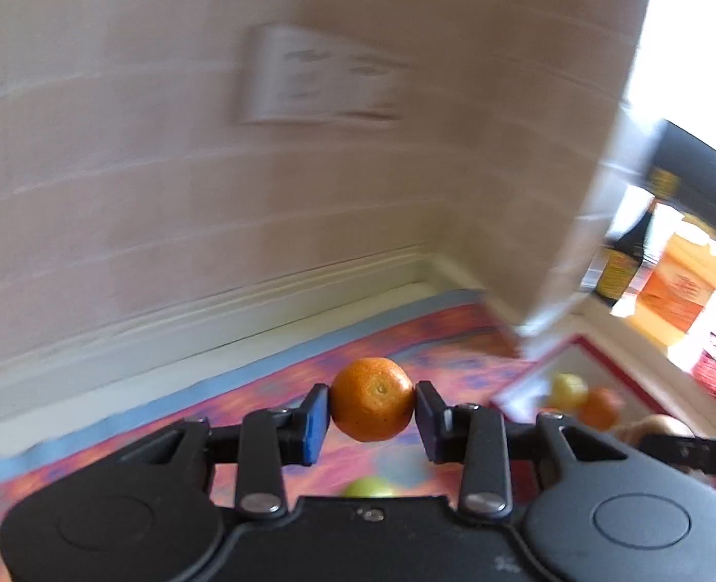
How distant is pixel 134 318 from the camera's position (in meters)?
0.323

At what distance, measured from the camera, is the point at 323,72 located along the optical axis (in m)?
0.301

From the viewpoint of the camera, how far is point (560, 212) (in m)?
0.414

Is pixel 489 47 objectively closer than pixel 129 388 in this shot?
No

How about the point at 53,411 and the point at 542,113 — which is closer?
the point at 53,411

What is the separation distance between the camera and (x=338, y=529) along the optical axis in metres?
0.054

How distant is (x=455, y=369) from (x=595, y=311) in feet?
1.202

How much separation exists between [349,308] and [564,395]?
0.296 metres

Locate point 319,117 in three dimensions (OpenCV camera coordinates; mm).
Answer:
(-37, -162, 331)

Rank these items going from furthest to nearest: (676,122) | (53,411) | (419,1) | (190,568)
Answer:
(676,122)
(419,1)
(53,411)
(190,568)

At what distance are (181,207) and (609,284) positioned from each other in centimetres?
67.4

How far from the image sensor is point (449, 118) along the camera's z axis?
443 mm

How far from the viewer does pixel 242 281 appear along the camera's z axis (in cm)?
39.0

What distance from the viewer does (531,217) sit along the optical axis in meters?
0.446

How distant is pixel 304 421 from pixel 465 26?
457 mm

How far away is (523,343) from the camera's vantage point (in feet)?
1.561

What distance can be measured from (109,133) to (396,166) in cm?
31.7

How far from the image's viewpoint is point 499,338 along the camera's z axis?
0.493m

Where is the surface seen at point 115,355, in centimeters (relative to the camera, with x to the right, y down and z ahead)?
(-23.4, 6.1, 31.3)

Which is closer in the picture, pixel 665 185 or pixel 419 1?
pixel 419 1

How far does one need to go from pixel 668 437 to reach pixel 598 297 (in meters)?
0.521

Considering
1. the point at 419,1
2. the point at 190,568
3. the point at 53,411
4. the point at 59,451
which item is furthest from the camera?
the point at 419,1

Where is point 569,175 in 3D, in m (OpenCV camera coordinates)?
(0.249, -0.140, 0.392)
